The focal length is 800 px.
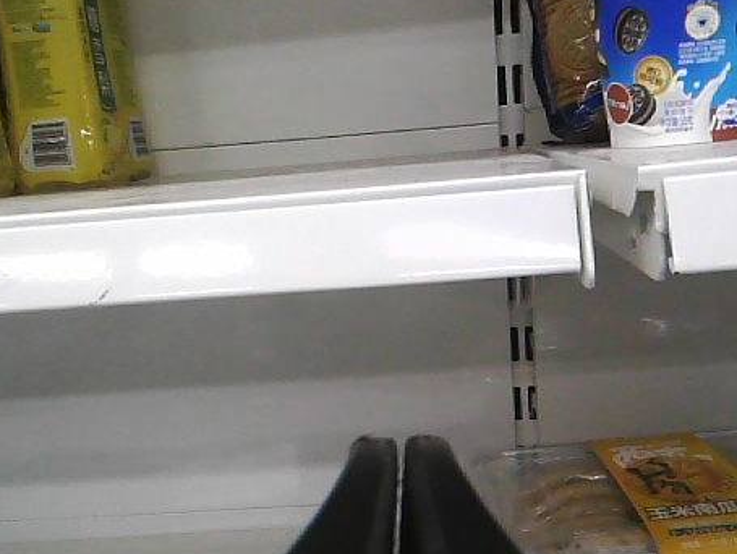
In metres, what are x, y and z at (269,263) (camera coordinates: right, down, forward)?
(-0.033, -0.005, 0.270)

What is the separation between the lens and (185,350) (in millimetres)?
664

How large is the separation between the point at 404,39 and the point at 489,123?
0.089m

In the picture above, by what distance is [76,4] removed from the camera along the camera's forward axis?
502 mm

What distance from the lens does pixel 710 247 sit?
22.7 centimetres

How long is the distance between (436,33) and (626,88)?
0.258 meters

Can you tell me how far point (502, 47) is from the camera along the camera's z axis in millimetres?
592

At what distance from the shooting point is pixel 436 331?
25.04 inches

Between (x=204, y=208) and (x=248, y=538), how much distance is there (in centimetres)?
45.6

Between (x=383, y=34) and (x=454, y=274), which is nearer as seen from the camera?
(x=454, y=274)

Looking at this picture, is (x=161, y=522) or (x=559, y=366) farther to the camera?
(x=161, y=522)

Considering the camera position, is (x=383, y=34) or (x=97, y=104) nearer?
(x=97, y=104)

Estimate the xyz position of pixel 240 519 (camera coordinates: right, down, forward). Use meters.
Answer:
(-0.108, 0.205, 0.681)

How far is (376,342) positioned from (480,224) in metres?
0.392

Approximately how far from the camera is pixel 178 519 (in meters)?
0.688

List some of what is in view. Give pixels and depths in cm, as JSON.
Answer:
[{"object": "orange label", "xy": [698, 543], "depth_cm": 41.7}, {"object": "blue bag", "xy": [673, 28], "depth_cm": 34.5}]

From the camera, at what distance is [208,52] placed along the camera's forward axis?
60.9 centimetres

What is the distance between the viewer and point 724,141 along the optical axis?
0.346 meters
